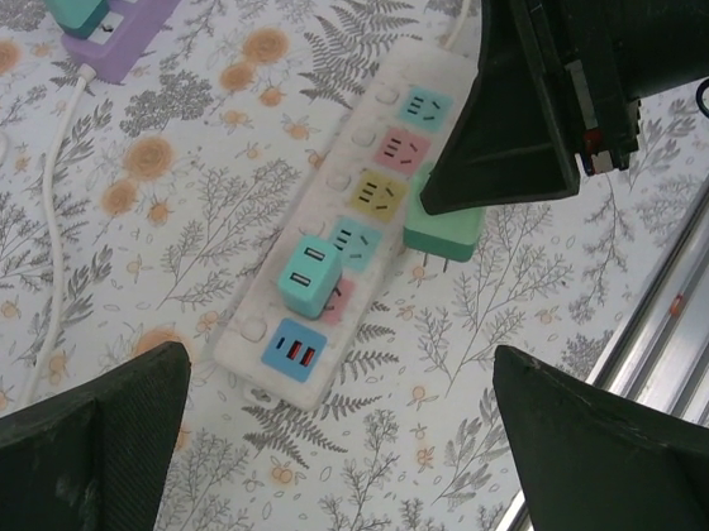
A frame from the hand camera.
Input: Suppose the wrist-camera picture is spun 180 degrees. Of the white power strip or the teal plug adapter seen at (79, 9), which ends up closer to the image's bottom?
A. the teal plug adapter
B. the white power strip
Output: A
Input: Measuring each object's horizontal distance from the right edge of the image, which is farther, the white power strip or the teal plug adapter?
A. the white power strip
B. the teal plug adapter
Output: B
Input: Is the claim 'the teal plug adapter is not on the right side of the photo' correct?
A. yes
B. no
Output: A
